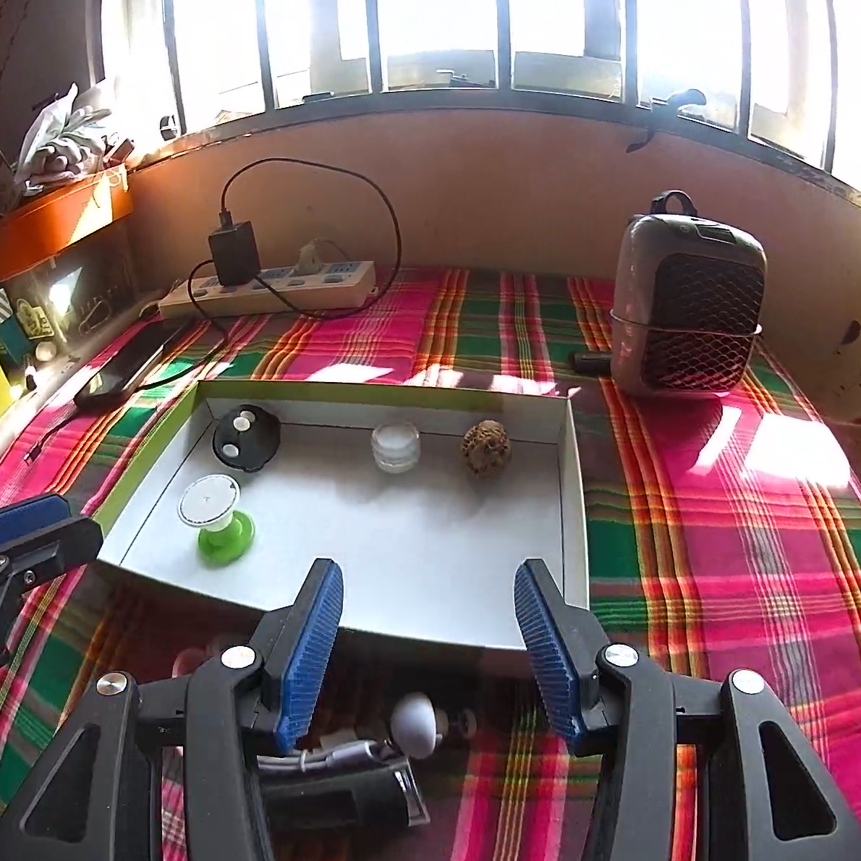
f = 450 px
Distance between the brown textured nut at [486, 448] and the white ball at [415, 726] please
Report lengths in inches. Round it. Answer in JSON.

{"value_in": 5}

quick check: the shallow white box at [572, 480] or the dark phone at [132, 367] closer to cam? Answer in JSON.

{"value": "shallow white box"}

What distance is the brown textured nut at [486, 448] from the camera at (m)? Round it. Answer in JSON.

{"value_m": 0.23}

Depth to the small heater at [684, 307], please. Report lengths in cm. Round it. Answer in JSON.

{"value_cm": 24}

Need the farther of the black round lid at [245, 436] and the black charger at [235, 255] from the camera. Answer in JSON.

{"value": "black charger"}

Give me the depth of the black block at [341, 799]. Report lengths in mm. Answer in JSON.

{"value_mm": 114}

